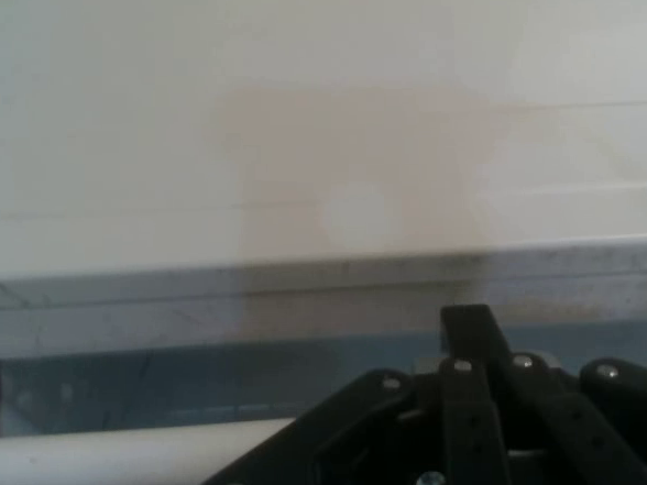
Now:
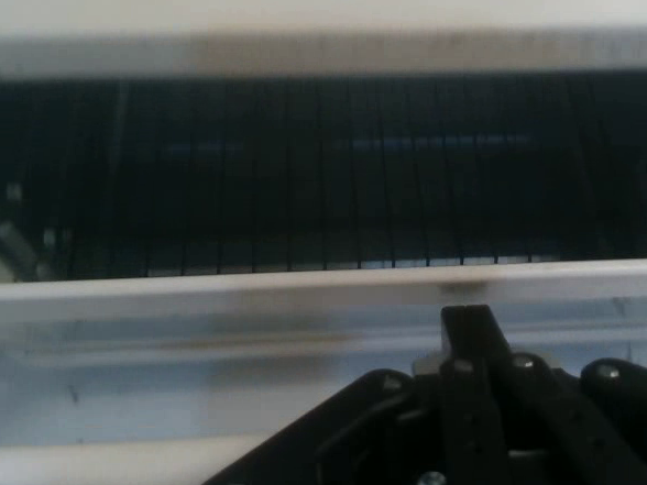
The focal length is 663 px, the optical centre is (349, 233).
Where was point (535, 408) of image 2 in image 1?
on the gripper
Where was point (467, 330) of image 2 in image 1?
on the gripper
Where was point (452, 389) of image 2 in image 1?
on the gripper
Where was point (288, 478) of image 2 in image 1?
on the gripper
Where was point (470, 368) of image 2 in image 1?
on the gripper
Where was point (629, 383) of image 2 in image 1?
on the gripper
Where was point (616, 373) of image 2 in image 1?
on the gripper
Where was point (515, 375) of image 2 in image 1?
on the gripper
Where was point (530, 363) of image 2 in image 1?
on the gripper
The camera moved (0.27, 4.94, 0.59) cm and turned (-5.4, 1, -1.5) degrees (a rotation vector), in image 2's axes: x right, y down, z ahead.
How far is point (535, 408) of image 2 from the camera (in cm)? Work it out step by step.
In image 1: it moves with the camera, so can't triangulate
Estimated depth ≈ 11.6 cm
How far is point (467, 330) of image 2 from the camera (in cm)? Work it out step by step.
In image 1: it moves with the camera, so can't triangulate
Estimated depth ≈ 15.6 cm
